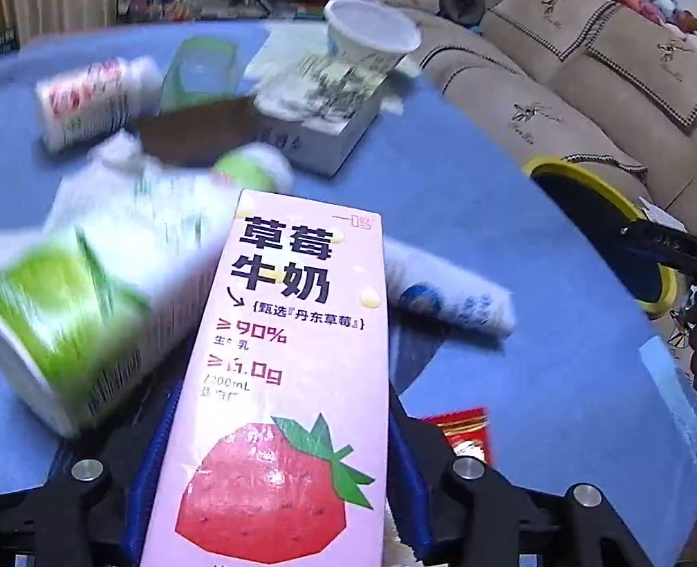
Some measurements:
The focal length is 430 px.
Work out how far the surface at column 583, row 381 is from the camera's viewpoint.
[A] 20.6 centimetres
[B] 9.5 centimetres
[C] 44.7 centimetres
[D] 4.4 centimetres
[A] 20.6 centimetres
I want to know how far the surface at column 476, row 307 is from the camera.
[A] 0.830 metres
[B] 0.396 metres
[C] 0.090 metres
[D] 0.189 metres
[D] 0.189 metres
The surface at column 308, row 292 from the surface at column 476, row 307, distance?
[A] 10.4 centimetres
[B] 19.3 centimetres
[A] 10.4 centimetres
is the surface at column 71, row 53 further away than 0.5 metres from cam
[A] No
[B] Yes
[A] No
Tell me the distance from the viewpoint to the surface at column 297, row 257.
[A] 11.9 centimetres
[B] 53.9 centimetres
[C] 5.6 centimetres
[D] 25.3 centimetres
[A] 11.9 centimetres
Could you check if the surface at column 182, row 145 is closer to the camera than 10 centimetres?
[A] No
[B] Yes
[A] No
